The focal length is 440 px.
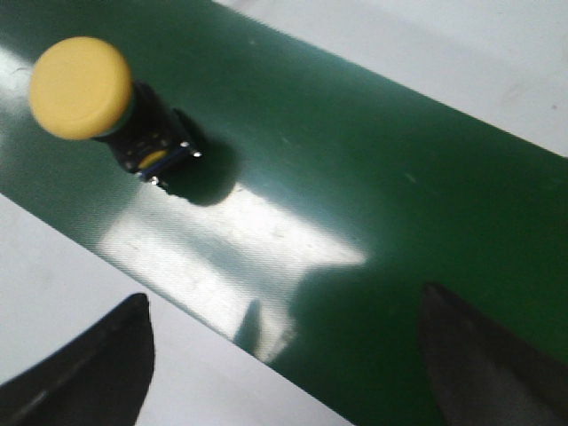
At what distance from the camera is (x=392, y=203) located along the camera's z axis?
0.671 feet

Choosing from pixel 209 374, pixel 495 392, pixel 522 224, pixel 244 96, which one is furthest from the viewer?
pixel 209 374

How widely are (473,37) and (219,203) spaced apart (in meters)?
0.200

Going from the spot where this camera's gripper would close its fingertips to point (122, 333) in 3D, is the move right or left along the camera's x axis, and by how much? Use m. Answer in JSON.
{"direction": "left", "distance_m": 0.037}

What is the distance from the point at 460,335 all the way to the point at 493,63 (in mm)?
242

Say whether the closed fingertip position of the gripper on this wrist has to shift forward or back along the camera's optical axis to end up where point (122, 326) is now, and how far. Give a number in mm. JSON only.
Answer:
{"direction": "back", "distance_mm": 22}

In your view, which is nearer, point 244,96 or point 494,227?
point 494,227

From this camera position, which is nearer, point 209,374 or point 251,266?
point 251,266

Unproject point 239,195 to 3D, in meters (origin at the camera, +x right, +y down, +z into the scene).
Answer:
(-0.021, -0.003, 0.215)

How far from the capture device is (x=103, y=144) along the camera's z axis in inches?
9.01

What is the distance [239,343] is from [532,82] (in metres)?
0.235

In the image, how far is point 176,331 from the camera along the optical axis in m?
0.278

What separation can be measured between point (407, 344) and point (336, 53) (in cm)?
19.1

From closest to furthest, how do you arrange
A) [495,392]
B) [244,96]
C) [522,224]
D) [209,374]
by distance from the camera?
[495,392], [522,224], [244,96], [209,374]

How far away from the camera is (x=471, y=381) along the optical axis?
0.087 metres

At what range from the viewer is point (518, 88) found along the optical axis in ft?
0.899

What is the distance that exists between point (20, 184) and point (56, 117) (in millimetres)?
116

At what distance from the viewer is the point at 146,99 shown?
17.4cm

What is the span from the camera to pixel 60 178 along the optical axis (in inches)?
9.00

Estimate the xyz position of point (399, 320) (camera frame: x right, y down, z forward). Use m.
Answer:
(0.053, 0.052, 0.195)

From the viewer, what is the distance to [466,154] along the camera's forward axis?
204 mm

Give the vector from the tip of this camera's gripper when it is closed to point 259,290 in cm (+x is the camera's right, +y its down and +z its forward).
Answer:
(-1.3, 0.9, 8.9)

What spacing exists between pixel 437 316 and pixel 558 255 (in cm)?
12.3

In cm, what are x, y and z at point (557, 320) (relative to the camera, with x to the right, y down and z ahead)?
(11.7, 5.0, 18.7)

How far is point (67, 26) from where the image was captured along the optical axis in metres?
0.245

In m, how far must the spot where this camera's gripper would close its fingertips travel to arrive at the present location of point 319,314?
0.087

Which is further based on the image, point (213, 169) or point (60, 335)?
point (60, 335)
